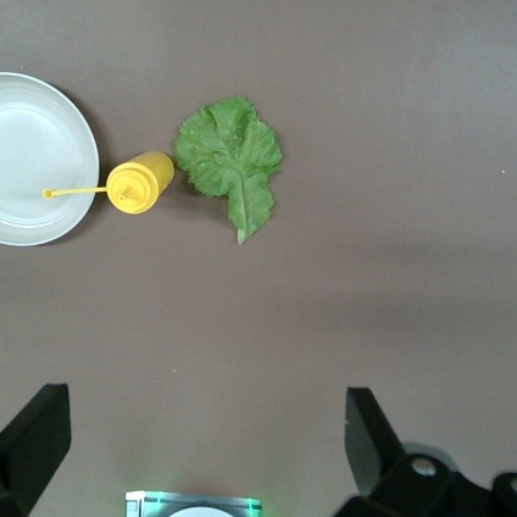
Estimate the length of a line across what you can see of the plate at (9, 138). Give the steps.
Physical size: about 19.7 cm
Edges: (12, 73), (12, 244)
Apparent size = 244 - 73 = 171 px
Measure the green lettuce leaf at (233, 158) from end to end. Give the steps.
Physical size: about 14.2 cm
Edges: (197, 112), (272, 207)
Apparent size = sqrt((272 - 197)^2 + (207 - 112)^2) = 121 px
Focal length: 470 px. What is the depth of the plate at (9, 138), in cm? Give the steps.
Depth = focal length * physical size / apparent size = 470 * 19.7 / 171 = 54.1 cm
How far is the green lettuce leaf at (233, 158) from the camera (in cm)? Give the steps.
Depth = focal length * physical size / apparent size = 470 * 14.2 / 121 = 55.2 cm
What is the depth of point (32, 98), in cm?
53.4
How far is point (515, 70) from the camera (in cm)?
54.6
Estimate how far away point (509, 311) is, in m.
0.618
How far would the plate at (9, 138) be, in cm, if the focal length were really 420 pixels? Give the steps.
Depth = focal length * physical size / apparent size = 420 * 19.7 / 171 = 48.4 cm
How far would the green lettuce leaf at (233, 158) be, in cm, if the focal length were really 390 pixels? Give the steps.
Depth = focal length * physical size / apparent size = 390 * 14.2 / 121 = 45.8 cm
